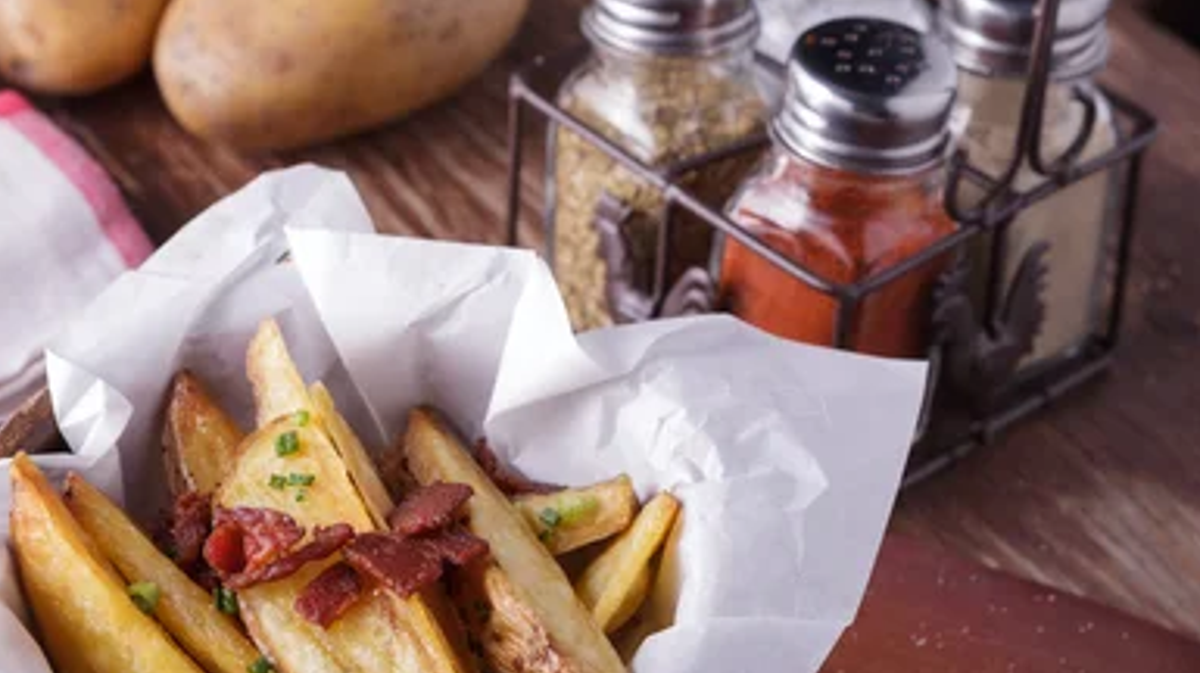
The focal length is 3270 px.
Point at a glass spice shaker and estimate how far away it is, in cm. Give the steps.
Position in the image: (849, 188)
Edge pixels: (818, 344), (883, 20)
Span in the image = sqrt((883 - 818)^2 + (344 - 20)^2) = 330 px
True span: about 7.7 cm
Depth = focal length * true span / span in the image = 3270 * 7.7 / 330 = 76.3 cm
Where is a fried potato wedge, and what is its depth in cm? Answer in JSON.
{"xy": [366, 643], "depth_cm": 61.3}
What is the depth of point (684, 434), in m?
0.66
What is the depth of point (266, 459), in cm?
63.6
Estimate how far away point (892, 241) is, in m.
0.76
